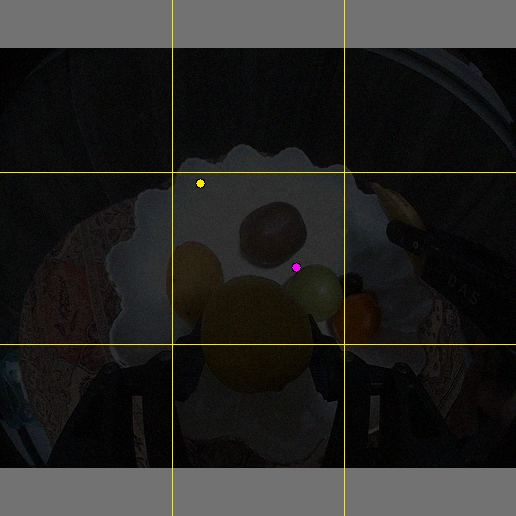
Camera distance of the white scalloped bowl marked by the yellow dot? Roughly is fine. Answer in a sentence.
I'd say 19 cm.
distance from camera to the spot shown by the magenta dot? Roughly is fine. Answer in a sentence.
I'd say 20 cm.
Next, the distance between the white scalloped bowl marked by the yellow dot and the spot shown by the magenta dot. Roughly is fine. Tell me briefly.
approx 13 cm
